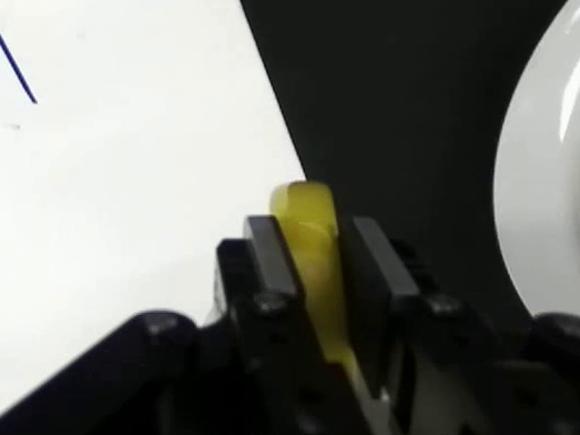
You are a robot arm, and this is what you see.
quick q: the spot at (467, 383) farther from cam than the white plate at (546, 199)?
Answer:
No.
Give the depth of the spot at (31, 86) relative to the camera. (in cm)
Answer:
32.2
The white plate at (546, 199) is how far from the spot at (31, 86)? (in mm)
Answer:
217
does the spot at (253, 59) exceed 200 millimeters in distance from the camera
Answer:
Yes.
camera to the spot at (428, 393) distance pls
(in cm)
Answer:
12.0
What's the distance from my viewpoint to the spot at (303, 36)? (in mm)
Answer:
306
